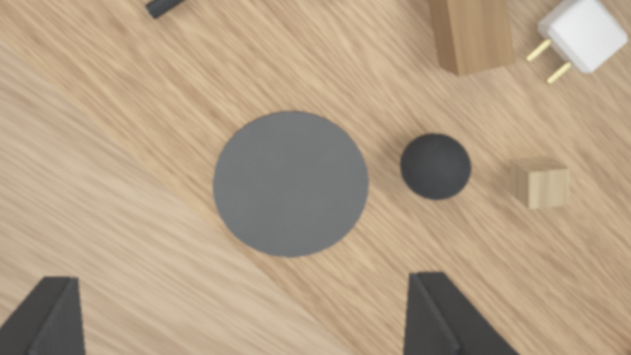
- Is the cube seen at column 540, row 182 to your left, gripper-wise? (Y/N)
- N
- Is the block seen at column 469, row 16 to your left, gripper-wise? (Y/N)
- N
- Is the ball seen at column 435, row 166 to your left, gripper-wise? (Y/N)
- N
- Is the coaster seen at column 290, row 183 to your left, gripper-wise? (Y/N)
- N
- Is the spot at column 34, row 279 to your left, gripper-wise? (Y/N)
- Y
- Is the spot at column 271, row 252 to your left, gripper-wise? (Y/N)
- N
